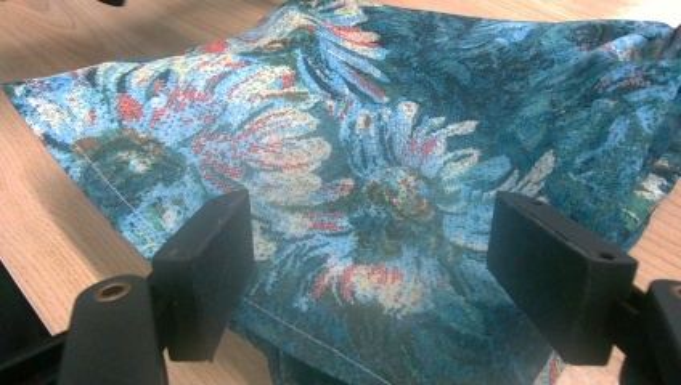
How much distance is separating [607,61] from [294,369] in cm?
15.5

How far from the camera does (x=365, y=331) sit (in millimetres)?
107

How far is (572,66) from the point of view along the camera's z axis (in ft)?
0.469

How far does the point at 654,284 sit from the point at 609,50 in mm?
111

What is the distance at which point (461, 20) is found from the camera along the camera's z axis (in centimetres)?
19.3

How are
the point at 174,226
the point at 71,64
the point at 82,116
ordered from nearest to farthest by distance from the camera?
the point at 174,226 → the point at 82,116 → the point at 71,64

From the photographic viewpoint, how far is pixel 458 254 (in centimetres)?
12.7

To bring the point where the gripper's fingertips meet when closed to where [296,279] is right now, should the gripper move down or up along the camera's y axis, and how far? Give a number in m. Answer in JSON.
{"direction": "down", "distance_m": 0.022}

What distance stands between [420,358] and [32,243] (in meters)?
0.155

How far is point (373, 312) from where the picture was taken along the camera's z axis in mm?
112

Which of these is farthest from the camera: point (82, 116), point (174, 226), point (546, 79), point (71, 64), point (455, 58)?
point (71, 64)

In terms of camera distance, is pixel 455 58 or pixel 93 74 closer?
pixel 93 74

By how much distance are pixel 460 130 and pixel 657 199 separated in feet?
0.270

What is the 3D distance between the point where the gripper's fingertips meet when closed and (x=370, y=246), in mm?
22

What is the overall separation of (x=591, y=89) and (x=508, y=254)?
0.286 ft

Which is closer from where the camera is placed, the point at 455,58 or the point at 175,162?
the point at 175,162

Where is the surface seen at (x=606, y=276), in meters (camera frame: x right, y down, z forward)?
(0.049, 0.016, 0.064)

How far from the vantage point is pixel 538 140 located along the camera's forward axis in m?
0.137

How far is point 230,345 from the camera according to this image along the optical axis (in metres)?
0.116

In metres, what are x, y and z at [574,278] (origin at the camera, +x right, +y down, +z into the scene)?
(0.046, 0.017, 0.067)

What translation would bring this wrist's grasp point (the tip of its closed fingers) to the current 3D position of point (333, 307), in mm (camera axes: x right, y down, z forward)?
(-11, 30, -2)

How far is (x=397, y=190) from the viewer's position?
143 mm

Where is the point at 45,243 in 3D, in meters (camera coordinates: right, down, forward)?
(-0.118, 0.021, 0.140)

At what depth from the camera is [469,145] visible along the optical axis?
0.153 meters

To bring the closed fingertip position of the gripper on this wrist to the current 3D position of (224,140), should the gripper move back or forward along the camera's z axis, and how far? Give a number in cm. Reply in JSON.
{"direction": "forward", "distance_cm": 2.7}

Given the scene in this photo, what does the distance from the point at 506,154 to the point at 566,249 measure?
0.270 feet

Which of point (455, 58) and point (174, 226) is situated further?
point (455, 58)
